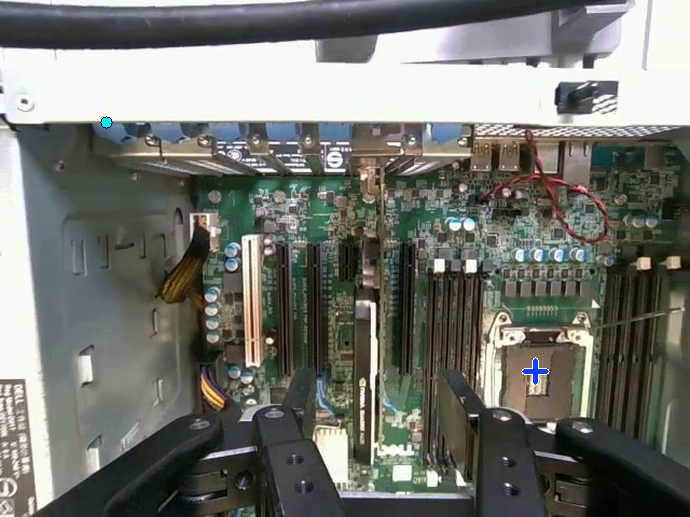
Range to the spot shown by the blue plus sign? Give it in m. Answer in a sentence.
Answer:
The camera depth at the spot shown by the blue plus sign is 0.295 m.
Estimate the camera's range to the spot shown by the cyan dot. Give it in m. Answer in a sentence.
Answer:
In this image, the depth of the spot shown by the cyan dot is roughly 0.123 m.
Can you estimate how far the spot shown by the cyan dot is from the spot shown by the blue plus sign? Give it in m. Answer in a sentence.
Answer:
As the crow flies, the spot shown by the blue plus sign to the spot shown by the cyan dot is 0.291 m.
